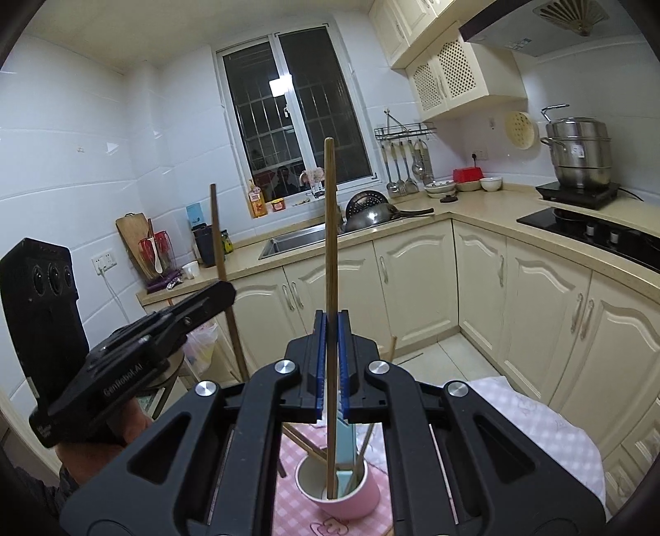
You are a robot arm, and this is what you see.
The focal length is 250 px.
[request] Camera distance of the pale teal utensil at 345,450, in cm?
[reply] 22.0 cm.
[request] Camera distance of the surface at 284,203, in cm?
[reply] 169.9 cm.
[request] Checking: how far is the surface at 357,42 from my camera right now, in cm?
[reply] 137.0 cm.
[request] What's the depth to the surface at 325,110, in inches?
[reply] 62.9 in.
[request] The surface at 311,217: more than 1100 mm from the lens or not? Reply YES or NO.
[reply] YES.
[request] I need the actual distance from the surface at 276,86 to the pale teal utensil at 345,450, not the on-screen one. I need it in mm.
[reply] 1944 mm.
